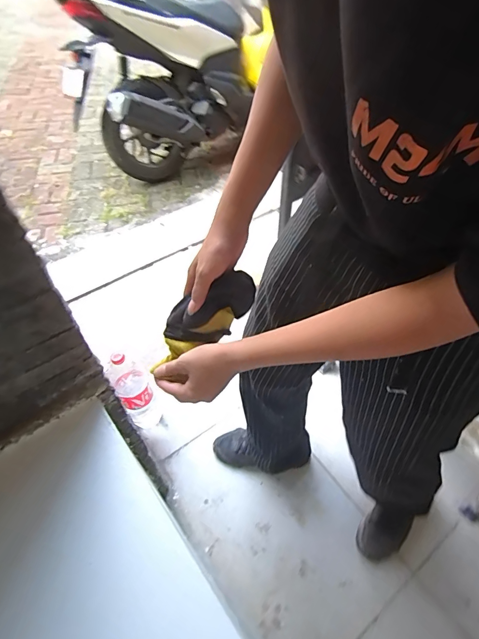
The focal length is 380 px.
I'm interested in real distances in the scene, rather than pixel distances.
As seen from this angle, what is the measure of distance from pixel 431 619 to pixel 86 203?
235.6 cm

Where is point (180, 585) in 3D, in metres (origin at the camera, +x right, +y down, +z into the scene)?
(-0.065, 0.296, 0.425)

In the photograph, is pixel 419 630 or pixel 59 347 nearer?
pixel 59 347

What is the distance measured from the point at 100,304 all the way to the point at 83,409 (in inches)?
45.72

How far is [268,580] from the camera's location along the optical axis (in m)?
0.889

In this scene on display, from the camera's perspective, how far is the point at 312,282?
51.4 cm

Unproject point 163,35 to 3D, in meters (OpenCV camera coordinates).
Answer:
(-0.379, -1.431, 1.940)

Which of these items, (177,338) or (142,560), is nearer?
(142,560)

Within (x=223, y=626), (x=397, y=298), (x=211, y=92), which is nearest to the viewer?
(x=397, y=298)

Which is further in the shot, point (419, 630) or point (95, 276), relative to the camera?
point (95, 276)

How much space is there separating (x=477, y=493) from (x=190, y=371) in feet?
3.074

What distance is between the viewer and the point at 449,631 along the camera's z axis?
828 millimetres

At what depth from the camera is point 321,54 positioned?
242mm

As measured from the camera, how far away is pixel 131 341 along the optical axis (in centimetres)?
165.2

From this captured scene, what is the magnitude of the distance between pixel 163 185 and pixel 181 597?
7.296 ft

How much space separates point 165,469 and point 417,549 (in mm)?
680

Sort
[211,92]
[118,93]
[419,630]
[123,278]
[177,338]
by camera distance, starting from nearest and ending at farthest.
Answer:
[177,338], [419,630], [123,278], [118,93], [211,92]

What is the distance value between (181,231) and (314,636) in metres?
1.777

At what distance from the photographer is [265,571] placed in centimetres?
90.1

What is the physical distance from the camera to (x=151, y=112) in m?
1.971

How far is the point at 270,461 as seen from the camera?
925mm

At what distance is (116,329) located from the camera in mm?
1644

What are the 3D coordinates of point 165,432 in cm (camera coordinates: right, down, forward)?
(-21.1, 32.5, 110.3)
